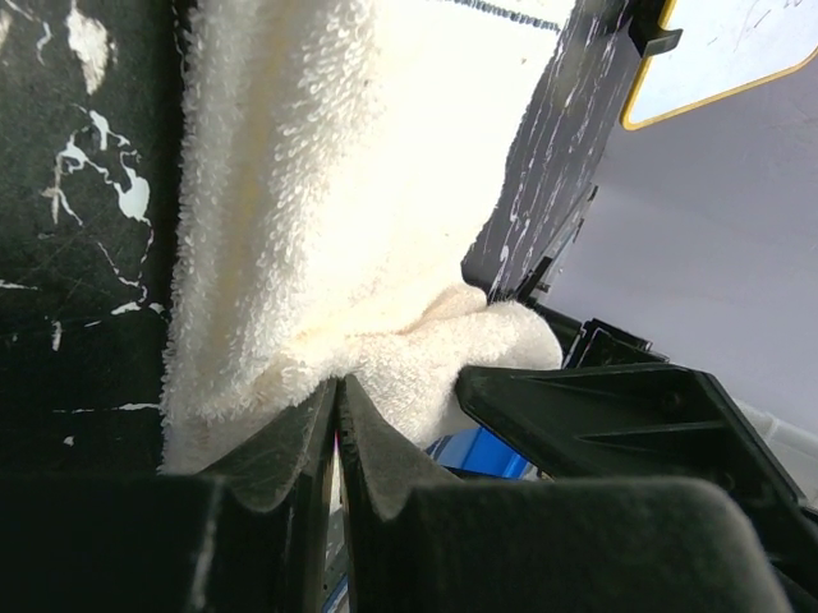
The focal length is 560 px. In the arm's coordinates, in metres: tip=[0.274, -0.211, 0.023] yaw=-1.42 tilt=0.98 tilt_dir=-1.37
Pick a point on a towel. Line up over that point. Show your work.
Towel: pixel (357, 98)
Spot straight below the gripper: (289, 358)
Gap right in the picture ≈ 0.002 m
Gap up in the picture ≈ 0.081 m
Picture right, in the arm's axes = (cos(yaw), sin(yaw)) = (cos(-1.42), sin(-1.42)) = (0.150, -0.989)
Picture up, in the arm's axes = (-sin(yaw), cos(yaw)) = (0.989, 0.150)
Move = gap right × picture right + gap up × picture up = 0.002 × (0.150, -0.989) + 0.081 × (0.989, 0.150) = (0.080, 0.010) m
Target = tip + move = (0.274, -0.211) + (0.080, 0.010) = (0.354, -0.201) m
Distance to move = √(0.080² + 0.010²) = 0.081 m
Lined up to begin with (within 0.02 m)? 0.081 ≥ 0.02, so no
